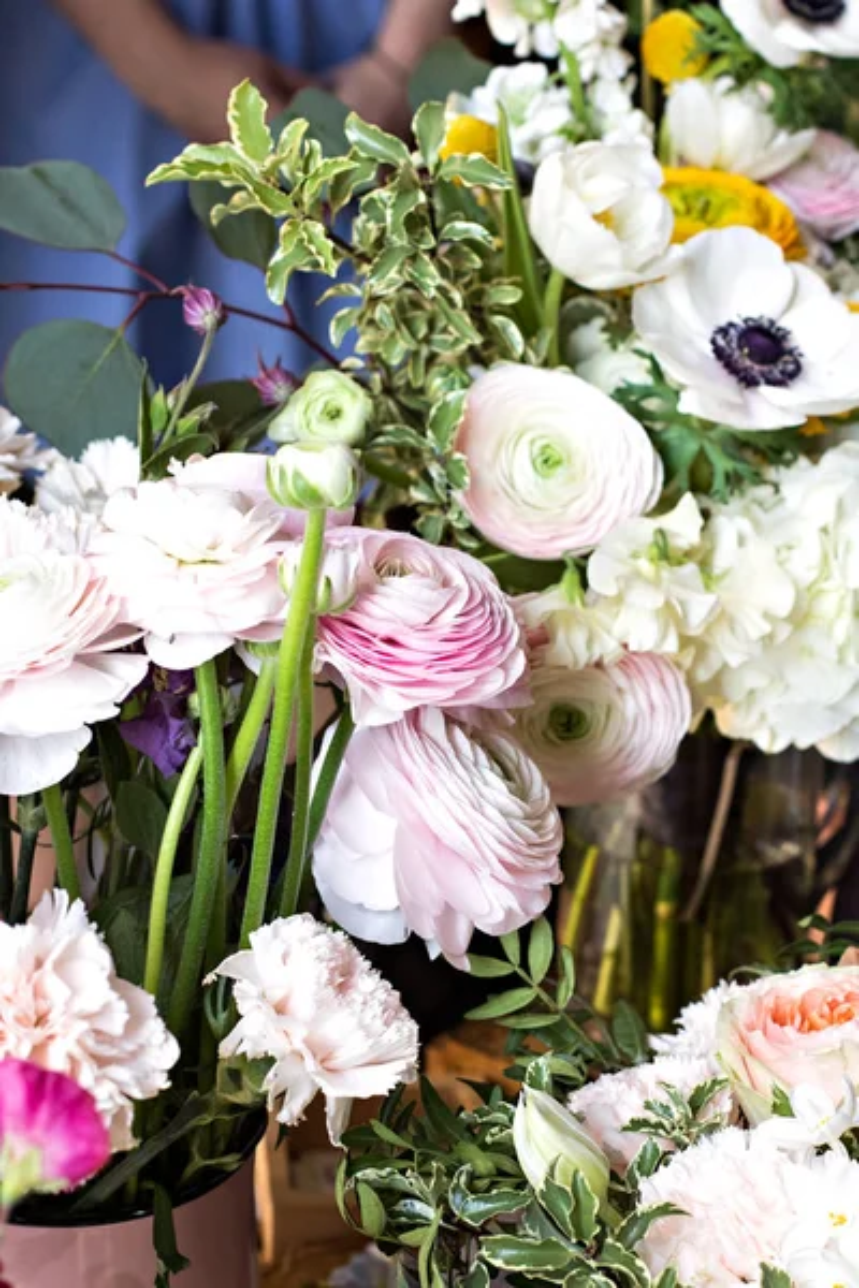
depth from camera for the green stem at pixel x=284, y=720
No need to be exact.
~71 cm
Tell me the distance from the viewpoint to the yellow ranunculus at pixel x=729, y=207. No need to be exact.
~102 cm
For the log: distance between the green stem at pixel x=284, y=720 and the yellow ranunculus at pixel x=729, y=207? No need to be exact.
~41 cm
